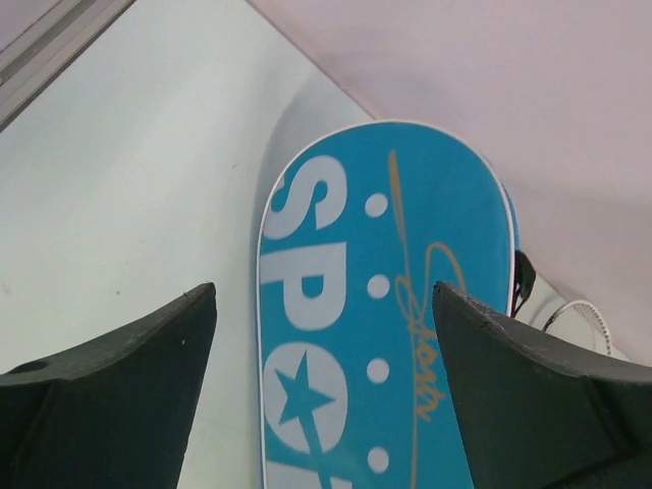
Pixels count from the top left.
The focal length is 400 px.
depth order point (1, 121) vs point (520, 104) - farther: Point (520, 104)
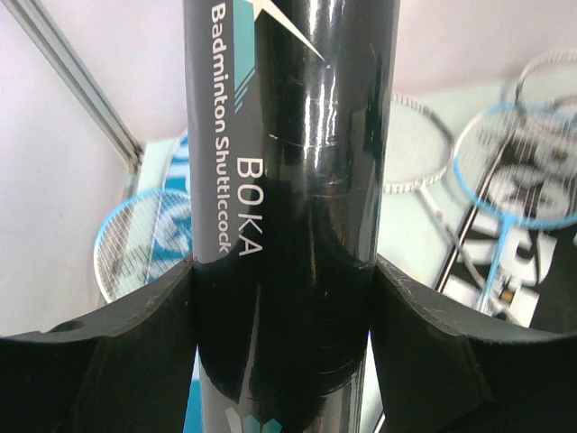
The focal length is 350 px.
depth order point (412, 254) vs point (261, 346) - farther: Point (412, 254)
